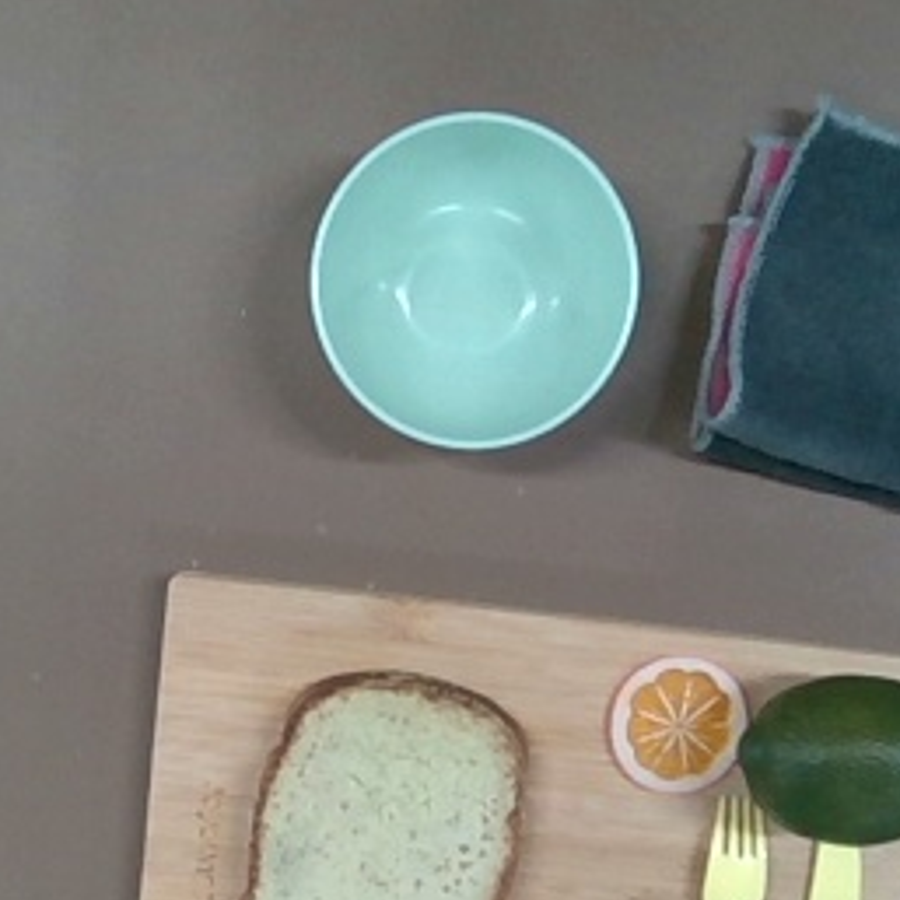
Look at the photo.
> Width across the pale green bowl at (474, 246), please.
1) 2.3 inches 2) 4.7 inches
2) 4.7 inches
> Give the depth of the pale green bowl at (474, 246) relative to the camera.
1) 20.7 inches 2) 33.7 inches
1) 20.7 inches
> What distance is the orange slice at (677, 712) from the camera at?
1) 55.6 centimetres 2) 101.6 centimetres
1) 55.6 centimetres
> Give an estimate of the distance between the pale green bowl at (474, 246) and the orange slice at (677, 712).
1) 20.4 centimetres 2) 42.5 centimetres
1) 20.4 centimetres
